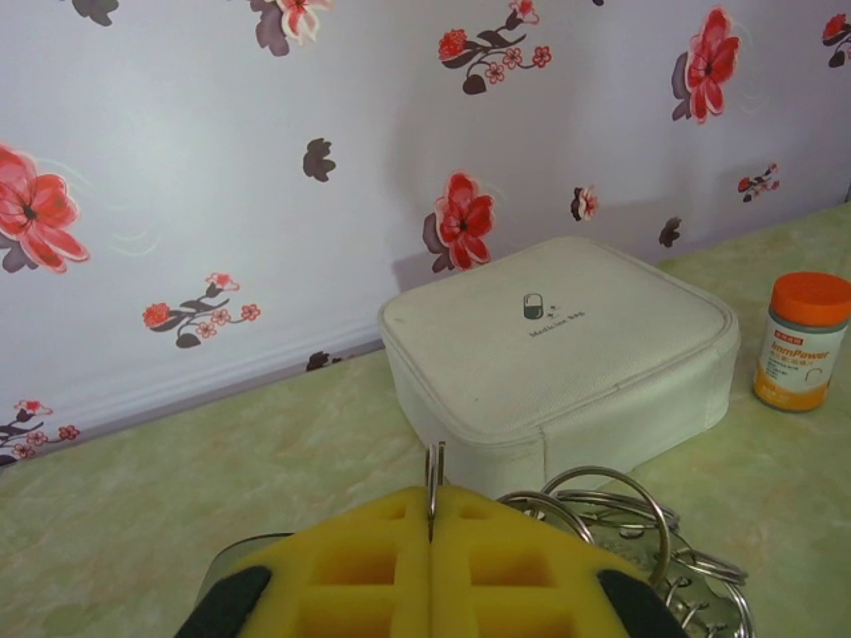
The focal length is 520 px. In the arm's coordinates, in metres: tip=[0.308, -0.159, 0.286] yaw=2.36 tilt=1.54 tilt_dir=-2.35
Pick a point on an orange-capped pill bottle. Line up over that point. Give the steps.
Orange-capped pill bottle: at (811, 302)
Going straight down, the gripper lands: below the image
Offset right in the image ~ 0.260 m
Offset up in the image ~ 0.273 m
Image right, in the arm's axes = (cos(yaw), sin(yaw)) = (cos(2.36), sin(2.36)) = (-0.710, 0.704)
Image up, in the arm's axes = (-sin(yaw), cos(yaw)) = (-0.704, -0.710)
Move = offset right * image right + offset up * image up = 0.260 * (-0.710, 0.704) + 0.273 * (-0.704, -0.710) = (-0.377, -0.011) m
Goal = tip + move = (0.308, -0.159) + (-0.377, -0.011) = (-0.069, -0.170) m
Length of the move = sqrt((-0.377)**2 + (-0.011)**2) = 0.377 m
Lined up before moving (within 0.02 m)? 0.377 >= 0.02, so no
